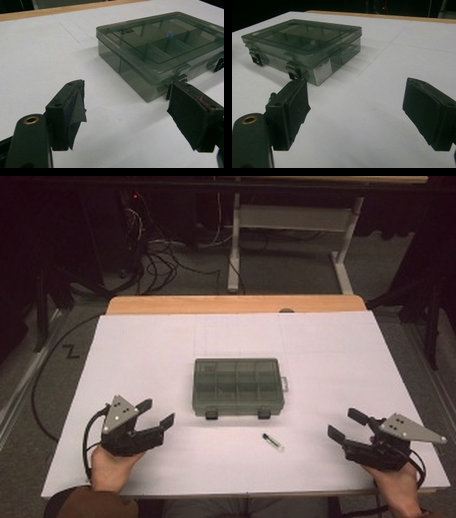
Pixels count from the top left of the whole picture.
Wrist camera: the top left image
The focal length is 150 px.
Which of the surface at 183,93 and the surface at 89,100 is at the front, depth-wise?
the surface at 183,93

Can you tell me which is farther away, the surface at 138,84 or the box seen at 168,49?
the box seen at 168,49

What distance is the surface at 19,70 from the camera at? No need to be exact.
about 31 cm

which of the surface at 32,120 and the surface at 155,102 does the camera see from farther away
the surface at 155,102

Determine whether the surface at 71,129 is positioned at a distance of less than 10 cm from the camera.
yes

